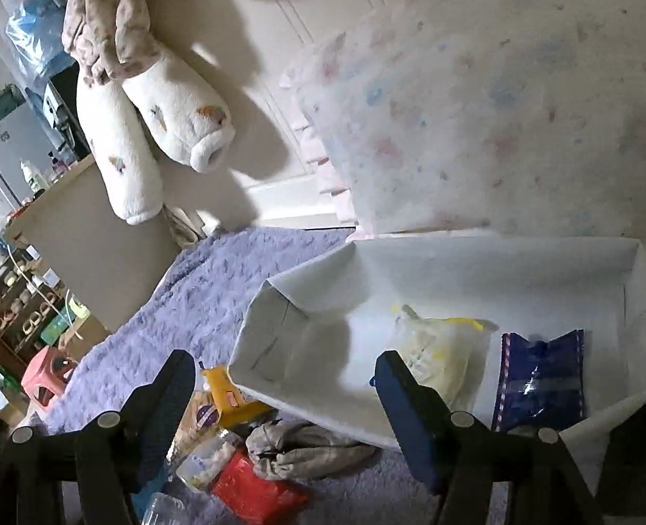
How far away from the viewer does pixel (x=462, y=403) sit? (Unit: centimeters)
Roughly 23 centimeters.
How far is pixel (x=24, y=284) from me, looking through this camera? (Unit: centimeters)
Roughly 158 centimeters.
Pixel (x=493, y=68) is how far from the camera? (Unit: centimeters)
Roughly 18 centimeters.
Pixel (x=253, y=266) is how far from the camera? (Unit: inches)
Roughly 21 inches.
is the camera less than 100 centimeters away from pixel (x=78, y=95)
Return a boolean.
True
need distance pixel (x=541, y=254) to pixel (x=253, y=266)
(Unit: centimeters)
Roughly 45 centimeters.
